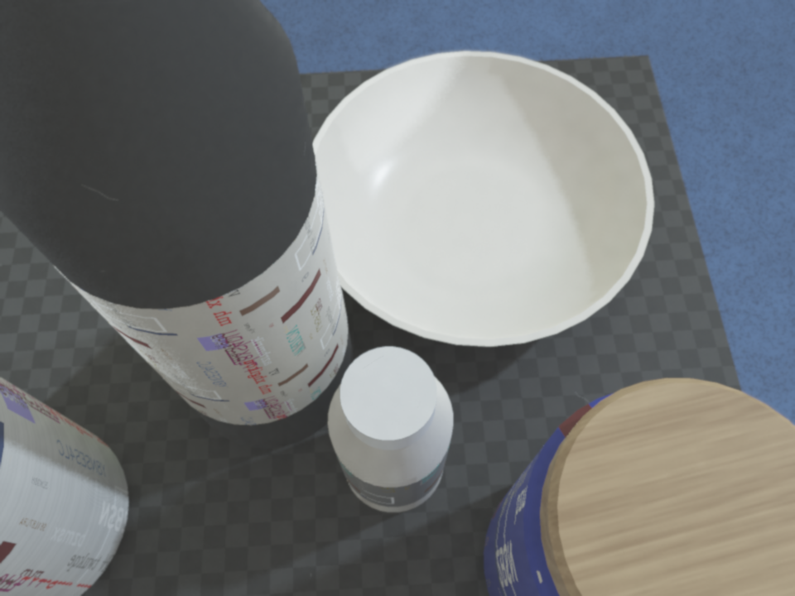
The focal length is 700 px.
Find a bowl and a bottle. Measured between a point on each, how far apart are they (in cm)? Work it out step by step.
Bowl: at (482, 198), depth ≈ 35.9 cm
Bottle: at (391, 429), depth ≈ 21.2 cm
Gap across the image ≈ 10.1 cm
Depth gap = 35.9 - 21.2 = 14.7 cm
Straight-line distance = √(gap across the image² + depth gap²) = √(10.1² + 14.7²) = 17.8 cm
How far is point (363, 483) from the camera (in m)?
0.248
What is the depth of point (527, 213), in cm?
35.5
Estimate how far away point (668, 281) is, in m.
0.343
